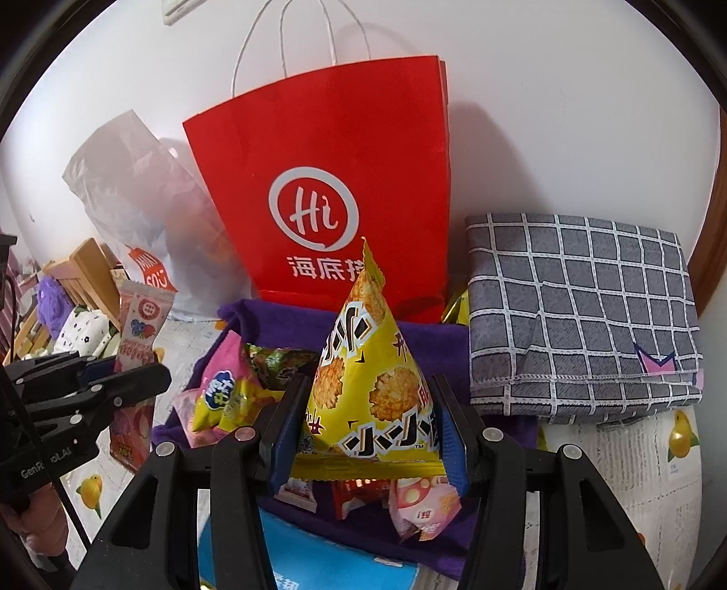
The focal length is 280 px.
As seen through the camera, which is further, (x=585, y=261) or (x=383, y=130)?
(x=585, y=261)

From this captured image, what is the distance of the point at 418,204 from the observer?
7.86 inches

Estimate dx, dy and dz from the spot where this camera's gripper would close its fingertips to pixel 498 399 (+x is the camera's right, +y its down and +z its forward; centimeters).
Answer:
(10.0, 3.5, 6.6)

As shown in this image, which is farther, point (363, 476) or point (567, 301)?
point (567, 301)

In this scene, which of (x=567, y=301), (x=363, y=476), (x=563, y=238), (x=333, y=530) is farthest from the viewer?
(x=563, y=238)

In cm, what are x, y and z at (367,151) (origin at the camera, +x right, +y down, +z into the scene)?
(-0.1, -11.2, 17.7)

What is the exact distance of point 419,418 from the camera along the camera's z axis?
87mm

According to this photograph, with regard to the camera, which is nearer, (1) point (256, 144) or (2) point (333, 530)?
(2) point (333, 530)

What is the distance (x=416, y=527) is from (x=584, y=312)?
0.25 metres

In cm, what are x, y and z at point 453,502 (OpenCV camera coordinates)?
(5.3, 12.3, 14.1)

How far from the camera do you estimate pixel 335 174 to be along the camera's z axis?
194 millimetres

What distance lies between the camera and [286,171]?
0.20 metres

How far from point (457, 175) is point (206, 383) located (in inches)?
13.63

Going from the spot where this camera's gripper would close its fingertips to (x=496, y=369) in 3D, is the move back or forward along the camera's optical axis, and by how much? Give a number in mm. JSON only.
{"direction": "forward", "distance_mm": 79}

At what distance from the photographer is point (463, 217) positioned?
325 mm

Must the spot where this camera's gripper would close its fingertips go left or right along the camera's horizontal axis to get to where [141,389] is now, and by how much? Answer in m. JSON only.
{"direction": "left", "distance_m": 0.122}

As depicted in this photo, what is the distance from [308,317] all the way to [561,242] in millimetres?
306

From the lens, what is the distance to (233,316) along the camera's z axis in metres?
0.33

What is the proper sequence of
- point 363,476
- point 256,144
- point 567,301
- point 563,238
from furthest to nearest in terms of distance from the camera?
point 563,238 → point 567,301 → point 256,144 → point 363,476

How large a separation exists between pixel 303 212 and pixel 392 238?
79mm

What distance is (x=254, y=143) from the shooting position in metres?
0.18

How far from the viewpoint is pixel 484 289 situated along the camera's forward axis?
25.3 cm

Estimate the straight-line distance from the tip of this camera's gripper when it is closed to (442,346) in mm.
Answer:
157

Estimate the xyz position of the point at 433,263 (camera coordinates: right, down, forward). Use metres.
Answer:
(0.056, -0.040, 0.238)

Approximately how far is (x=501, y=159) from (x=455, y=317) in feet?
0.63

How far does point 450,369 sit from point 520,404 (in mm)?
85

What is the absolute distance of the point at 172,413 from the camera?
0.762 feet
